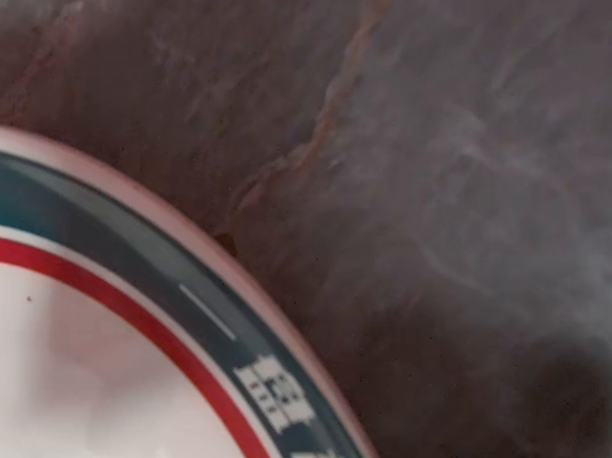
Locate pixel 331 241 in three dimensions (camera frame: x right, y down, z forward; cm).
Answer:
(0.3, 0.2, 9.6)

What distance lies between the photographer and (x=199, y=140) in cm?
9.7

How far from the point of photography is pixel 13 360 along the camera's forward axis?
0.10 meters

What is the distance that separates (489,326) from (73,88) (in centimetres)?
8.0

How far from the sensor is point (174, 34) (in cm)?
9.5

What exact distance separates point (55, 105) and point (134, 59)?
0.02 metres

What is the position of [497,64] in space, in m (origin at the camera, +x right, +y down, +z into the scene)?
(0.025, -0.021, 0.089)

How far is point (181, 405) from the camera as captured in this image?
0.09 metres

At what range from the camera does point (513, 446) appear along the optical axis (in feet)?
0.32

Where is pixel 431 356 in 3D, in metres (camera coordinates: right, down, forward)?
(0.019, 0.019, 0.096)

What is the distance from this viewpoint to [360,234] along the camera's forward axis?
95 millimetres

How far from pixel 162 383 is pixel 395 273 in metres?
0.04

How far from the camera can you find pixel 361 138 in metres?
0.09

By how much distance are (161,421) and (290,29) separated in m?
0.07

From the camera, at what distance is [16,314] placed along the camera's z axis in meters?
0.09

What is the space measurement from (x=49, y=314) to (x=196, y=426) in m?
0.03

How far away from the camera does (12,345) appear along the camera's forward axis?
9.6 centimetres

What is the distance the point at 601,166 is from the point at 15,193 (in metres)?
0.09
